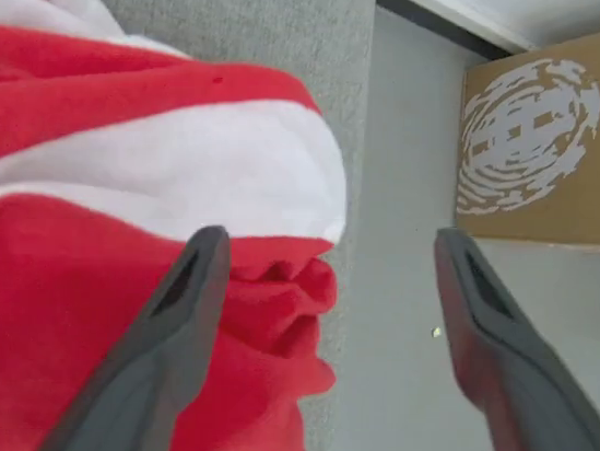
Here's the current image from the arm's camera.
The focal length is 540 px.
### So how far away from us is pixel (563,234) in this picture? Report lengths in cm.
60.5 cm

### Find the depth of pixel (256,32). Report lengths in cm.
17.5 cm

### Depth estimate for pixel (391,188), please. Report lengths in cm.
66.1 cm

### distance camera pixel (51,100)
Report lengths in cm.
11.8 cm

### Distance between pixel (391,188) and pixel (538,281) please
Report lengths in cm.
30.2 cm

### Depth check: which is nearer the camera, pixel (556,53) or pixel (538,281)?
Pixel (556,53)

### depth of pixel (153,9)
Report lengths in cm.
15.4 cm

